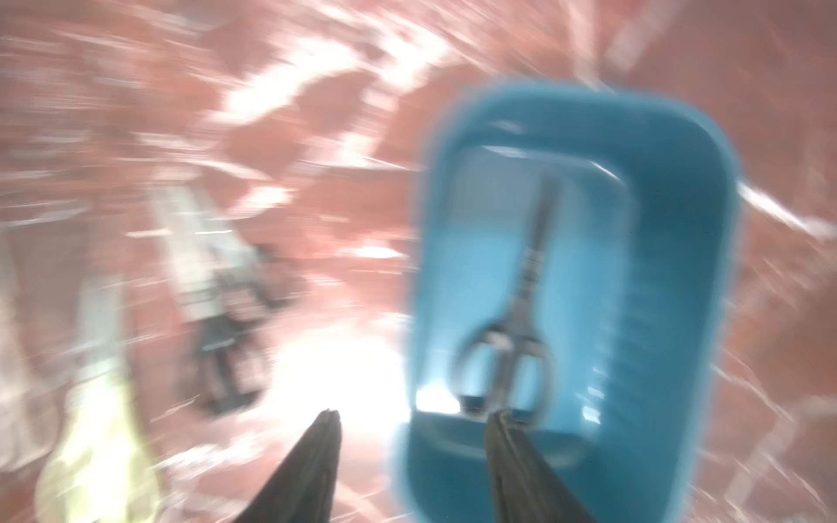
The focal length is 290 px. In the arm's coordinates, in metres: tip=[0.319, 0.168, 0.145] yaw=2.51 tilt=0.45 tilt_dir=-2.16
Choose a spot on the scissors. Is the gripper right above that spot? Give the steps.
Scissors: at (210, 262)
Spot straight below the gripper: (416, 327)
Offset right in the image: about -0.163 m
Offset up in the image: about 0.045 m
Image right, in the arm's axes = (cos(yaw), sin(yaw)) = (cos(2.51), sin(2.51)) = (-0.807, 0.590)
Image up, in the arm's axes = (-sin(yaw), cos(yaw)) = (-0.590, -0.807)
Move = offset right * image right + offset up * image up = -0.163 * (-0.807, 0.590) + 0.045 * (-0.590, -0.807) = (0.105, -0.132) m
Goal = tip + move = (0.319, 0.168) + (0.105, -0.132) = (0.424, 0.036) m
Length of the move = sqrt(0.105^2 + (-0.132)^2) = 0.169 m
Lined up (within 0.02 m)? 0.169 >= 0.02, so no
